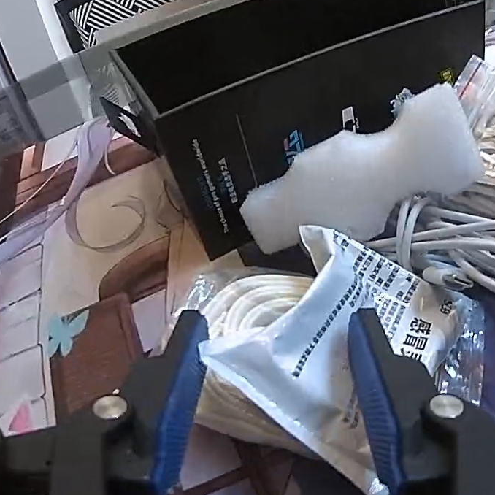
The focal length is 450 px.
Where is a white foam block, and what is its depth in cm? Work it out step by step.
Location: (349, 179)
Endpoints: (253, 236), (469, 129)
Size in the image = √((469 − 253)² + (236 − 129)²) = 241 px
Actual size ≈ 9.1 cm
Depth = focal length × actual size / size in the image = 450 × 9.1 / 241 = 17.0 cm
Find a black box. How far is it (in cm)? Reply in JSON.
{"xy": [252, 117], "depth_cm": 16.8}
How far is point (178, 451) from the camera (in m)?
0.077
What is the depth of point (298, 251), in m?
0.190
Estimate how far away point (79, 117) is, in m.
0.365
